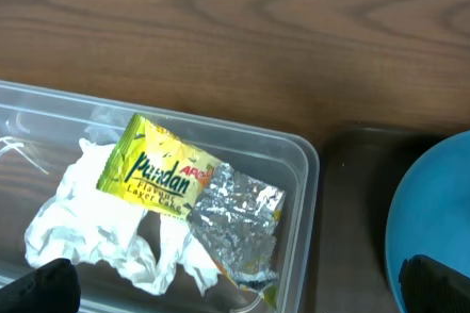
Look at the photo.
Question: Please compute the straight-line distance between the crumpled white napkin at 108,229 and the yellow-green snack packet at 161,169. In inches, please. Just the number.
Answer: 2.5

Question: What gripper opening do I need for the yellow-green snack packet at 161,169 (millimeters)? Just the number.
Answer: 65

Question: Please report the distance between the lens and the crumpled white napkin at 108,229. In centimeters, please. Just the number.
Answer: 25.4

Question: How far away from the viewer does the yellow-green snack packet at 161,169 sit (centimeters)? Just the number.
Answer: 24.2

